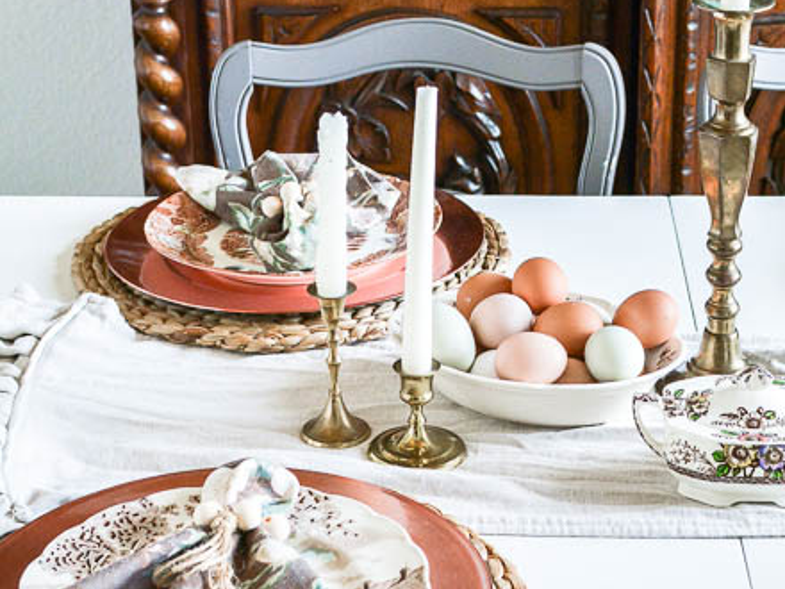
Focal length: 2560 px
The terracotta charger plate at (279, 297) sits 2.2m from the camera.
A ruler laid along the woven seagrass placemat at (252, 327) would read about 0.4m.
